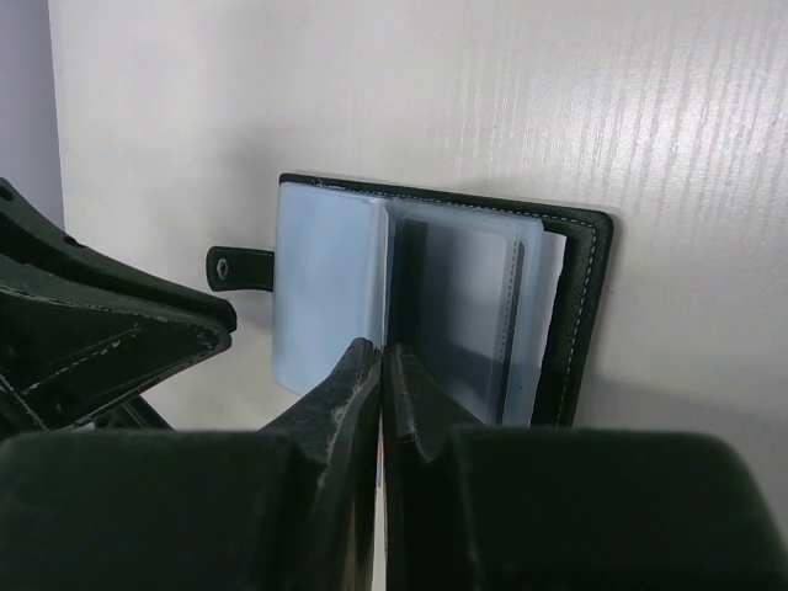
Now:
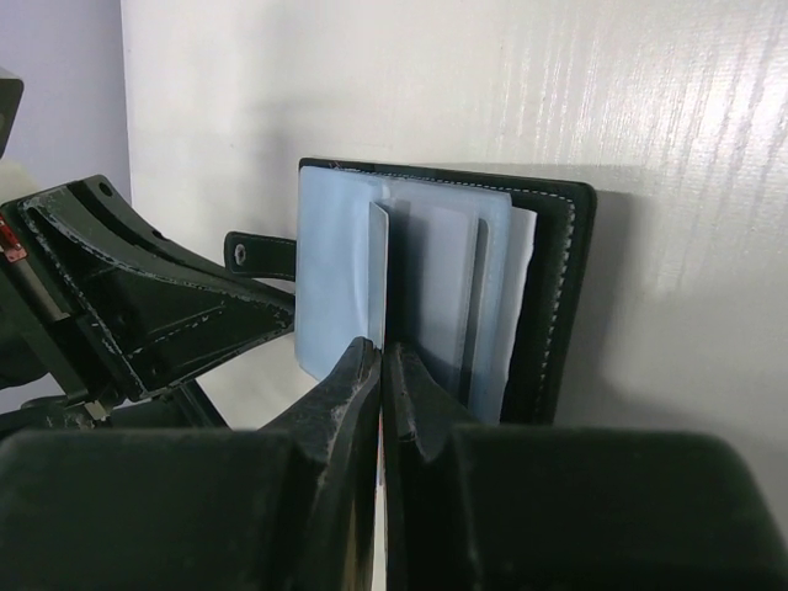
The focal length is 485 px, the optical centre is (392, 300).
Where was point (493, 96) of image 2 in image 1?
[451, 124]
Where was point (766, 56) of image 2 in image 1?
[661, 99]
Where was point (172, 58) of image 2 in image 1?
[115, 80]
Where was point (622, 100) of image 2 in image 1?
[559, 129]
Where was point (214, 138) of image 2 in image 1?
[168, 159]
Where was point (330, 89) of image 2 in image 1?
[295, 115]
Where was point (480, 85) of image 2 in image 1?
[439, 115]
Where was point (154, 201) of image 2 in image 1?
[94, 223]
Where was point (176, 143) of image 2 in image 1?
[121, 164]
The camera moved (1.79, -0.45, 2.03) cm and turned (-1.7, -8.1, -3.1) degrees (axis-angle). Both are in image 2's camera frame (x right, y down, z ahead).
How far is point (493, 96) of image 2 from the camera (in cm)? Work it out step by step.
Match in image 1: (451, 124)
Lens distortion: small
With the camera's turn undone = (451, 124) rotated by (1.7, 8.1, 3.1) degrees = (534, 108)
Shift in x = 534 - 493 = 41 px
Pixels from centre = 534 - 392 = 142 px
Depth = (focal length * move right - pixels from centre * move ahead) / shift = (485 * 1.79 - 142 * 2.03) / 41 = (868.15 - 288.26) / 41 = 579.89 / 41 = 14.1 cm
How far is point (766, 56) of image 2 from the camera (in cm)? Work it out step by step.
Match in image 1: (661, 99)
Lens distortion: too large to triangulate
Depth by eye ~ 9.4 cm
